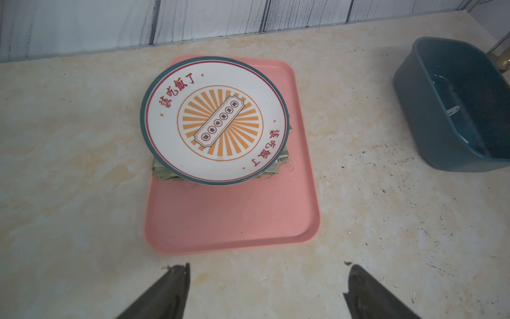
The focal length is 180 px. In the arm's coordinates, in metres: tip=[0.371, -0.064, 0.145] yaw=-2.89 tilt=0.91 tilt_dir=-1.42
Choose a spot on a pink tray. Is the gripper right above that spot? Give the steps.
Pink tray: pixel (270, 213)
Spot straight below the gripper: (247, 262)
Gap right in the picture: about 0.028 m
Gap up in the picture: about 0.055 m
Picture right, in the arm's axes = (cos(yaw), sin(yaw)) = (cos(-2.89), sin(-2.89)) = (-0.969, -0.249)
Picture up, in the arm's axes = (-sin(yaw), cos(yaw)) = (0.249, -0.969)
Move = gap right * picture right + gap up * picture up = 0.028 * (-0.969, -0.249) + 0.055 * (0.249, -0.969) = (-0.013, -0.060) m
New position = tip + move = (0.371, -0.064) + (-0.013, -0.060) = (0.358, -0.124) m
Distance to move = sqrt((-0.013)^2 + (-0.060)^2) = 0.061 m
Lined up (within 0.02 m)? 0.061 >= 0.02, so no
